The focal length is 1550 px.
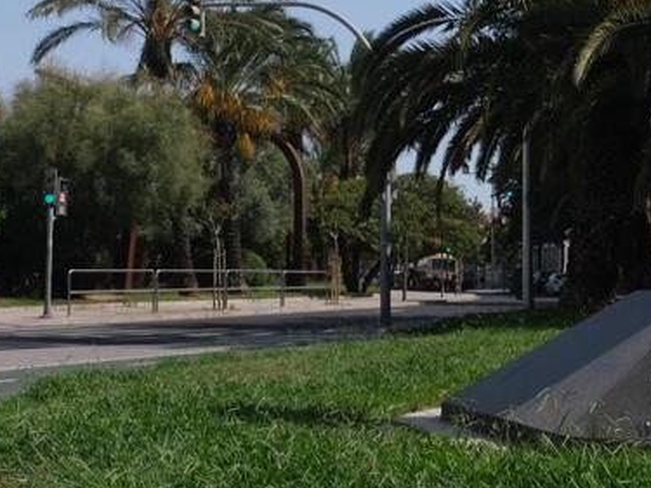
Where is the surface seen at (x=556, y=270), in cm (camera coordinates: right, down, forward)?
(1036, 116, 6912)

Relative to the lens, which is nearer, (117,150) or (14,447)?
(14,447)

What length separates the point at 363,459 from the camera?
6784 mm

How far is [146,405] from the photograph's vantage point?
33.0ft

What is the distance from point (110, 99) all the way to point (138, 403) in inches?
1459

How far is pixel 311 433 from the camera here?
7905 mm

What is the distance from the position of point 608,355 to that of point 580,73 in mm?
11233

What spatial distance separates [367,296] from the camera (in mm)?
61478

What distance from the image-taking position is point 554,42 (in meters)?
21.2

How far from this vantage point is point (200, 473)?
7.11m

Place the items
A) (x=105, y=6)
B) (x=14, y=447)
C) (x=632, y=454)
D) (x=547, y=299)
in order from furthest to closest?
(x=547, y=299), (x=105, y=6), (x=14, y=447), (x=632, y=454)

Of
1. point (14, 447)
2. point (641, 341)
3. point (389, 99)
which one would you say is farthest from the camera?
point (389, 99)

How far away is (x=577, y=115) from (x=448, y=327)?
3854 millimetres

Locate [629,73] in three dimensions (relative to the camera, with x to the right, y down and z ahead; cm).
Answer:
(403, -227, 2041)

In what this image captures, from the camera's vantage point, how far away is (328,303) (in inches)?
1962

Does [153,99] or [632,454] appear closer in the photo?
[632,454]

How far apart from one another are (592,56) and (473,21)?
4.24 m

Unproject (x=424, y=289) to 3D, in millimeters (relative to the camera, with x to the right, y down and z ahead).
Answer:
(5062, 2298, 79097)

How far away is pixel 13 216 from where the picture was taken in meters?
47.0

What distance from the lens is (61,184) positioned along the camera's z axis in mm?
42631

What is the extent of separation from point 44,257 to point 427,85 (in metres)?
25.5

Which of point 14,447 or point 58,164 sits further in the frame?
point 58,164

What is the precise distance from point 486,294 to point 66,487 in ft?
231
